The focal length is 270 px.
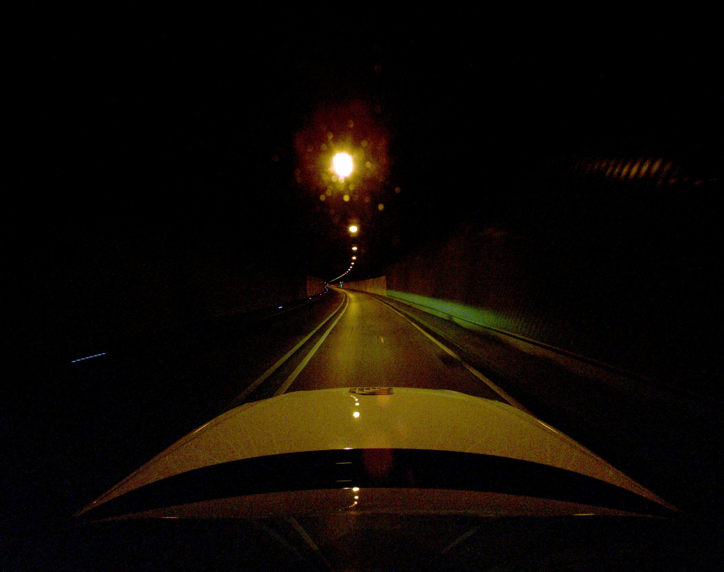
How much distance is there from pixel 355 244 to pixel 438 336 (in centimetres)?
1459

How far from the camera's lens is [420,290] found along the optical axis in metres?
15.7

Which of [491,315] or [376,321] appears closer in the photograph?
[491,315]

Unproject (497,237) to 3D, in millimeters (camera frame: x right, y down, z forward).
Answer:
(3207, -1129, 6654)

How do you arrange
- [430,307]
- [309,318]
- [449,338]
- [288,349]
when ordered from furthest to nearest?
[430,307] > [309,318] > [449,338] > [288,349]

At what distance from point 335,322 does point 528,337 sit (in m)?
7.41

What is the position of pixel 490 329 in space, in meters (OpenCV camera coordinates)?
(3.25, 1.18, 7.12)

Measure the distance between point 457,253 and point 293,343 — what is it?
6242 mm

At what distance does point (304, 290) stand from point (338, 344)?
24290 millimetres

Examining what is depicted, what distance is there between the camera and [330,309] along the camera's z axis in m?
17.8

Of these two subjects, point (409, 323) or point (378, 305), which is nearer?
point (409, 323)

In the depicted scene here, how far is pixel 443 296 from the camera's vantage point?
11.1 m

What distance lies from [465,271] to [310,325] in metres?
5.97

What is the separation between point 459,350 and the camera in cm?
611

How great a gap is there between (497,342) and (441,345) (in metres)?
1.29

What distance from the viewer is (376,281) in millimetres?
43878

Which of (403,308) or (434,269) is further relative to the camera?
(403,308)

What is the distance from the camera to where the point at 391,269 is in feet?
93.2

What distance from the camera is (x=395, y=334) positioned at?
27.4ft

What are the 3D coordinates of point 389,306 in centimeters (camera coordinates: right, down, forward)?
(158, 156, 1931)

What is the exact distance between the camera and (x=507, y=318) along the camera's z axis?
616 cm

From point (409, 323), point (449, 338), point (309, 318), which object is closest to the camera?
point (449, 338)

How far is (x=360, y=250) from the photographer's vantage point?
2489 centimetres
